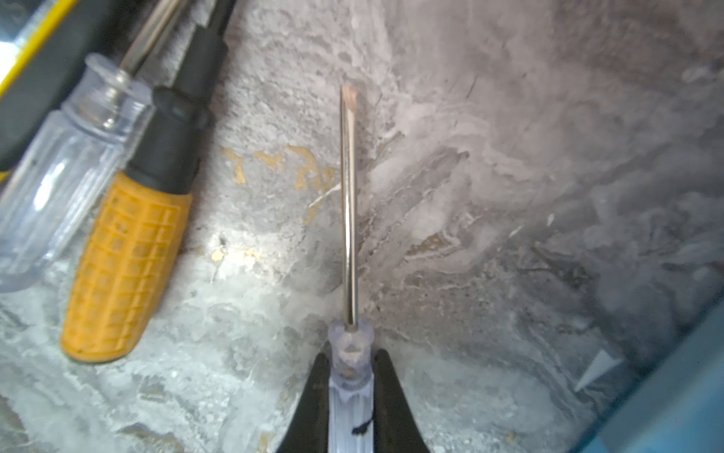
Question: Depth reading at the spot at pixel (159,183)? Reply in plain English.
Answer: The photo places the spot at pixel (159,183) at a depth of 7.2 cm.

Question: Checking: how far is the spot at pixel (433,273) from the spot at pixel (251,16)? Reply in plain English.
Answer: As the crow flies, the spot at pixel (433,273) to the spot at pixel (251,16) is 9.6 cm.

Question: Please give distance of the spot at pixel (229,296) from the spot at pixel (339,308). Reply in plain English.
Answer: As the crow flies, the spot at pixel (229,296) to the spot at pixel (339,308) is 4.1 cm.

